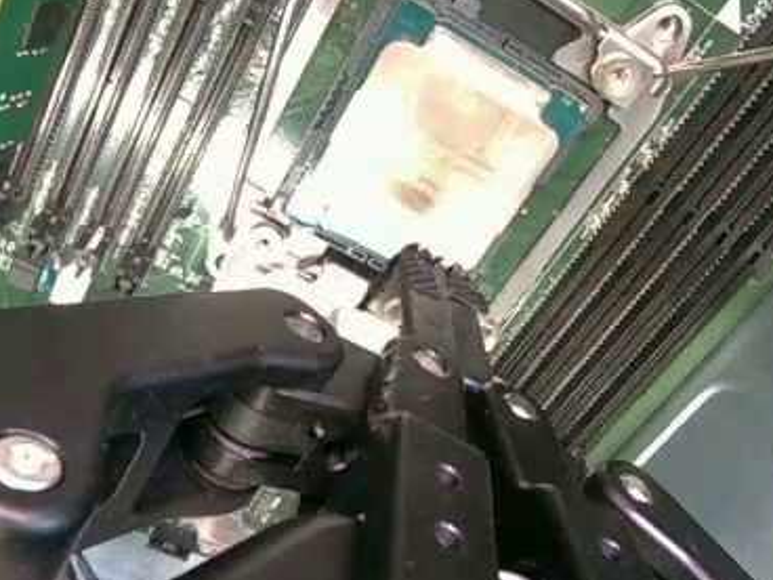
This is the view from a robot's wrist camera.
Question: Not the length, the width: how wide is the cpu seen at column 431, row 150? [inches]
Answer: Somewhere near 2.0 inches.

